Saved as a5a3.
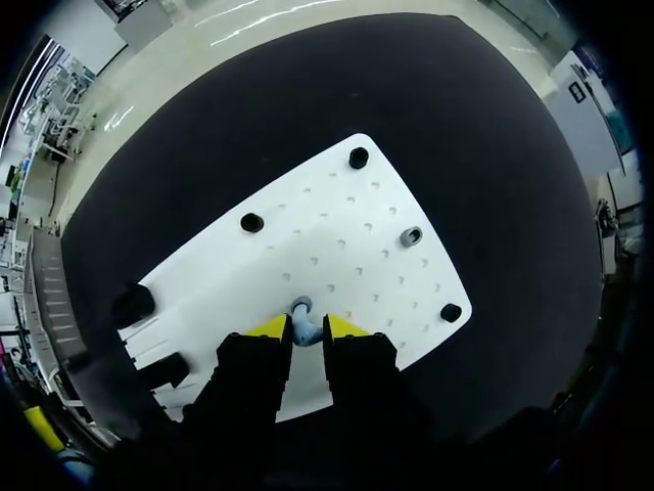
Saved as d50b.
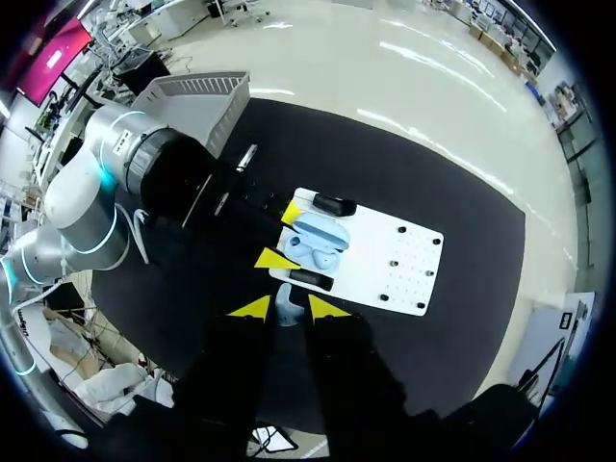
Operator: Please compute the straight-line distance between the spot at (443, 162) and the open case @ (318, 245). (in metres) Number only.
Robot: 0.385
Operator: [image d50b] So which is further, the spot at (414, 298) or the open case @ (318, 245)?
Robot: spot at (414, 298)
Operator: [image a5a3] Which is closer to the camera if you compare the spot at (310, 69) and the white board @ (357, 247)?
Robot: white board @ (357, 247)
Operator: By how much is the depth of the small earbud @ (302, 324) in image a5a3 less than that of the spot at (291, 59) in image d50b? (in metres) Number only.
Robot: 1.334
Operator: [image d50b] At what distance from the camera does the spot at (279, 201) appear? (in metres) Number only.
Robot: 0.176
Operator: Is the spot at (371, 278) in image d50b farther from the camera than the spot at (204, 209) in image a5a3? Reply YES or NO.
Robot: YES
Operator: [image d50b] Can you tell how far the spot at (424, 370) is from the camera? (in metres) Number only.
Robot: 0.271
